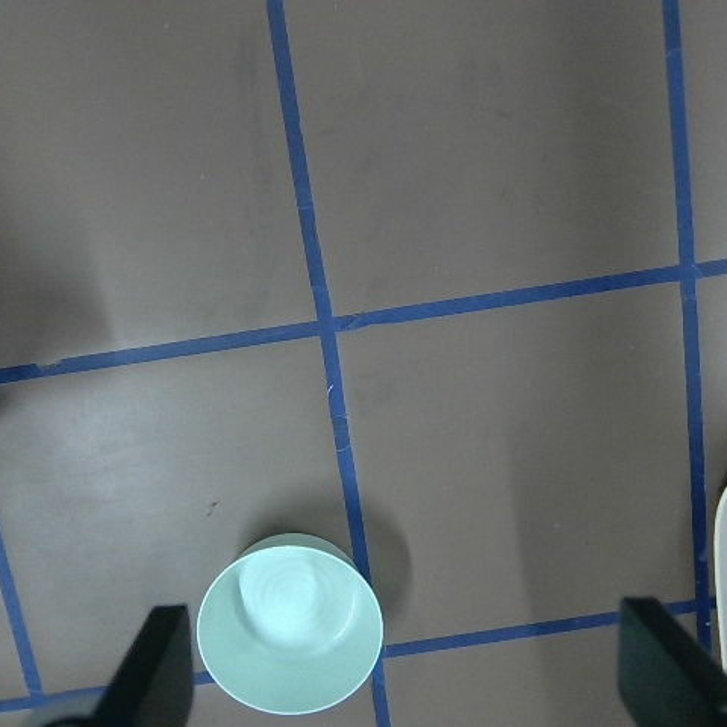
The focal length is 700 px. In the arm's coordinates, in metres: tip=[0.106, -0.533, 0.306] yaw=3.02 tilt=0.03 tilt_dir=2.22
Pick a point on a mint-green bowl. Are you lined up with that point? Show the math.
Mint-green bowl: pixel (290, 620)
Going straight down, the gripper lands at: (360, 395)
Error right in the image ≈ -0.054 m
Error up in the image ≈ -0.161 m
Image right, in the arm's axes = (cos(yaw), sin(yaw)) = (cos(3.02), sin(3.02)) = (-0.993, 0.121)
Image up, in the arm's axes = (-sin(yaw), cos(yaw)) = (-0.121, -0.993)
Move = error right × image right + error up × image up = -0.054 × (-0.993, 0.121) + (-0.161) × (-0.121, -0.993) = (0.073, 0.153) m
Goal = tip + move = (0.106, -0.533) + (0.073, 0.153) = (0.179, -0.380) m
Length of the move = √(0.073² + 0.153²) = 0.170 m
Lined up (within 0.02 m)? 0.170 ≥ 0.02, so no
